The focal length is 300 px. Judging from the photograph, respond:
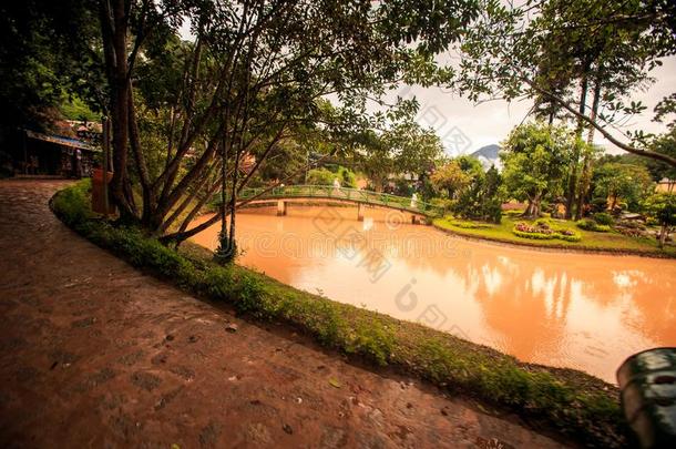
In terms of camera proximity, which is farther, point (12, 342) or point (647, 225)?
point (647, 225)

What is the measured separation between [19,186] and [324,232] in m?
14.6

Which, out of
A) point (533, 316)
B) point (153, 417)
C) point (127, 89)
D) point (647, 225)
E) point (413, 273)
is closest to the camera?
point (153, 417)

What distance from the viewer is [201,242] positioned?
14555 mm

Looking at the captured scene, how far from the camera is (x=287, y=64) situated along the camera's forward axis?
5719mm

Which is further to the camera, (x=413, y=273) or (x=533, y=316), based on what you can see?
(x=413, y=273)

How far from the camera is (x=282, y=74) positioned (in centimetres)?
616

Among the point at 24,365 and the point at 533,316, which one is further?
the point at 533,316

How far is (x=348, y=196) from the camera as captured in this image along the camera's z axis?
81.9ft

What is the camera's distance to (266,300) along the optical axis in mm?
4230

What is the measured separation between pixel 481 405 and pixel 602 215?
27.0 meters

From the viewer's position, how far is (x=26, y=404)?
217 cm

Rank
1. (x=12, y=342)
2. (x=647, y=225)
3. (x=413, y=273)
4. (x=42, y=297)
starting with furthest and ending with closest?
(x=647, y=225) > (x=413, y=273) > (x=42, y=297) > (x=12, y=342)

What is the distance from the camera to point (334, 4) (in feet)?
14.3

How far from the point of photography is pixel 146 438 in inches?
81.1

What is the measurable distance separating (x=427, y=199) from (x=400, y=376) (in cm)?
3102

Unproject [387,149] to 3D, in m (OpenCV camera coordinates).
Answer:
(1.15, -1.75, 6.89)

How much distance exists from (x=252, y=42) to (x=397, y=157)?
407 centimetres

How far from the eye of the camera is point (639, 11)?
3334mm

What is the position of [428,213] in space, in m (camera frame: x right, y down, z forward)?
(7.65, -0.94, 25.11)

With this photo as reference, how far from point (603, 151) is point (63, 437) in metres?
44.0

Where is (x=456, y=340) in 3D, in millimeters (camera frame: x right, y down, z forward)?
(2357, 2324, 5922)

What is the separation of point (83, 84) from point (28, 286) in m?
3.98
